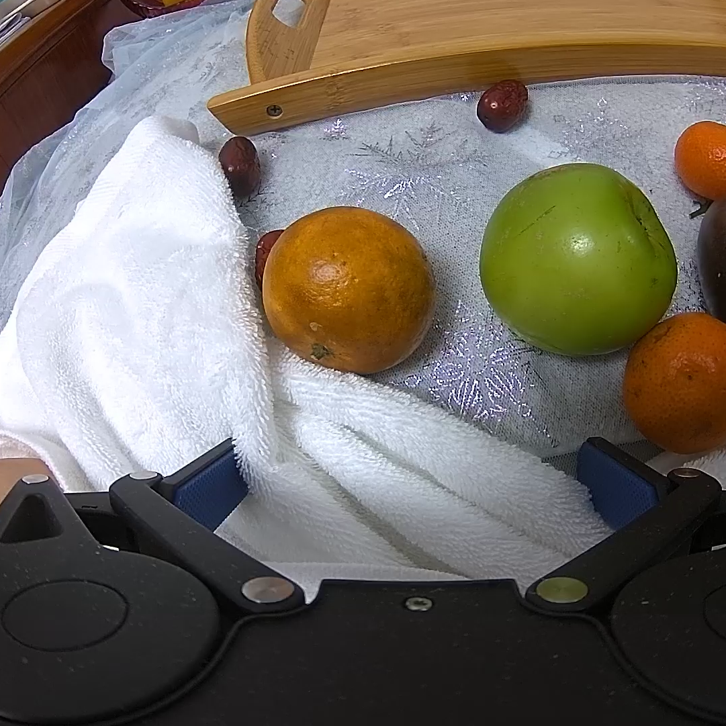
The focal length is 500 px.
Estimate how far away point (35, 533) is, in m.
0.067
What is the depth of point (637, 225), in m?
0.123
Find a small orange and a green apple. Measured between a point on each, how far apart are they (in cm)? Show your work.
Small orange: pixel (690, 383), depth ~ 12.3 cm
Green apple: pixel (579, 268), depth ~ 12.3 cm
Difference across the image ~ 4.6 cm
Depth difference = 12.3 - 12.3 = 0.0 cm
Distance = sqrt(difference across the image**2 + depth difference**2) = sqrt(4.6**2 + 0.0**2) = 4.6 cm
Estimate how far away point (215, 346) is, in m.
0.142
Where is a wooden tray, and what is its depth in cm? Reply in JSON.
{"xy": [440, 16], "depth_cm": 27.0}
